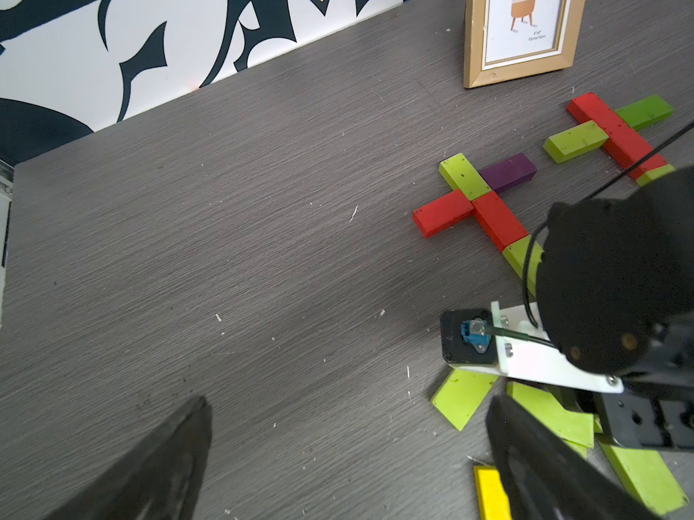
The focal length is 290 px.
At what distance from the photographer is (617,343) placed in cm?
8.8

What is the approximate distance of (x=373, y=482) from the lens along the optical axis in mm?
246

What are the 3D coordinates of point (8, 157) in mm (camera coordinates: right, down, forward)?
(-561, -159, 472)

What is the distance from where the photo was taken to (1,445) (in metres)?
0.292

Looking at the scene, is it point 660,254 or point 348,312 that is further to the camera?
point 348,312

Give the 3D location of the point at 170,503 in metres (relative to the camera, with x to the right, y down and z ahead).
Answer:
(-0.049, 0.063, 0.082)

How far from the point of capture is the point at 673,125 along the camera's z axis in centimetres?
34.9

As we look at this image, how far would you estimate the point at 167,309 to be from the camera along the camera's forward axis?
0.329 m

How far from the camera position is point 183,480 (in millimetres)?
85

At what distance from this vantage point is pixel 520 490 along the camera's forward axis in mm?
83

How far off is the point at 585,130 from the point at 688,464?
31.4 centimetres

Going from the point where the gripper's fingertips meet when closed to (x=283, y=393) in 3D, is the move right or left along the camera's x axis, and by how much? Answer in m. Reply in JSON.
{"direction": "left", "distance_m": 0.060}

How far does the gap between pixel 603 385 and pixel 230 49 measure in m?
0.609

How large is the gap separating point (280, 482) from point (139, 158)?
455 mm

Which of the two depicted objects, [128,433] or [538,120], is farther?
[538,120]

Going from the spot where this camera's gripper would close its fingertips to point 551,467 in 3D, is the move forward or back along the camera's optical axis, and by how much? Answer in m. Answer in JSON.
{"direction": "back", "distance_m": 0.027}

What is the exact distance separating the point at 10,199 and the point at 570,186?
81.2 cm

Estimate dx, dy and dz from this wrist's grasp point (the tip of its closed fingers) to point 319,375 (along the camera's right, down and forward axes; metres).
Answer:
(-0.026, 0.056, 0.185)

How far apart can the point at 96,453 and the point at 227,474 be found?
0.134 m

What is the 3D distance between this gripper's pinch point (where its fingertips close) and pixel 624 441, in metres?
0.166

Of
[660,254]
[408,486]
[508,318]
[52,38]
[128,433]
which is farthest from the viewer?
[52,38]

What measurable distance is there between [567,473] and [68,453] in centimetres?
40.3

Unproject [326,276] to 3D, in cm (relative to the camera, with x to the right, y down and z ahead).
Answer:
(-2.2, 1.7, 32.1)

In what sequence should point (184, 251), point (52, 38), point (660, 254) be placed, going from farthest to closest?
point (52, 38) > point (184, 251) > point (660, 254)

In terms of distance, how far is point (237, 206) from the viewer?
0.376 metres

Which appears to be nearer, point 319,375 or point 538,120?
point 319,375

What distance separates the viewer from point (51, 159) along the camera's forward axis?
46.1cm
